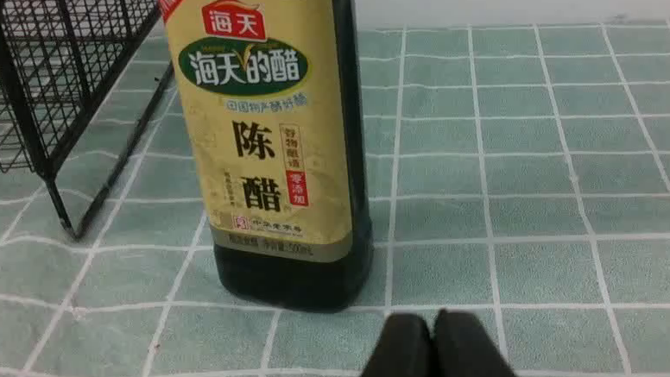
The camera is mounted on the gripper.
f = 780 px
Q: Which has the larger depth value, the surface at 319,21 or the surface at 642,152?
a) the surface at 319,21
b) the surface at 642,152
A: b)
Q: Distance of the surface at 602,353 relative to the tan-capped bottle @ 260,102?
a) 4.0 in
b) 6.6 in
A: b)
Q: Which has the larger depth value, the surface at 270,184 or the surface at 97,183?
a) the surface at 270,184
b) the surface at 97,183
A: b)
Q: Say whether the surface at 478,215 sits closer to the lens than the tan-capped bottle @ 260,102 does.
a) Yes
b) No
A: b)
